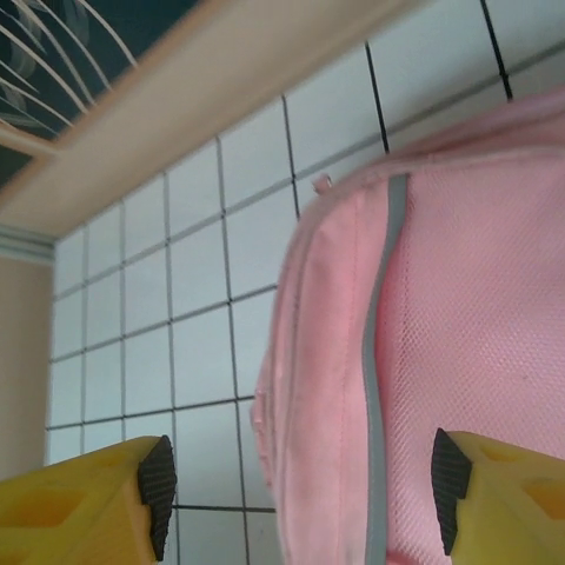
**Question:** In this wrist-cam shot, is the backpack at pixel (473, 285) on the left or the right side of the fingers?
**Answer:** Right.

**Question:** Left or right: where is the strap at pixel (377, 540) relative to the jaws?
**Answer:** Right.

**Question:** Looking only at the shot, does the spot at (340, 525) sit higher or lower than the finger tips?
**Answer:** Lower.

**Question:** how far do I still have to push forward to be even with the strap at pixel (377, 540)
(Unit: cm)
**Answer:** Roughly 6.4 cm.

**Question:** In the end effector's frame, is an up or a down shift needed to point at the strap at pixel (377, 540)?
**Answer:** Down.

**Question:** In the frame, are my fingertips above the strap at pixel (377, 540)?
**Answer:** Yes.

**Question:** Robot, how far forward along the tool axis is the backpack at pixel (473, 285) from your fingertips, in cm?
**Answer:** Roughly 11.5 cm.

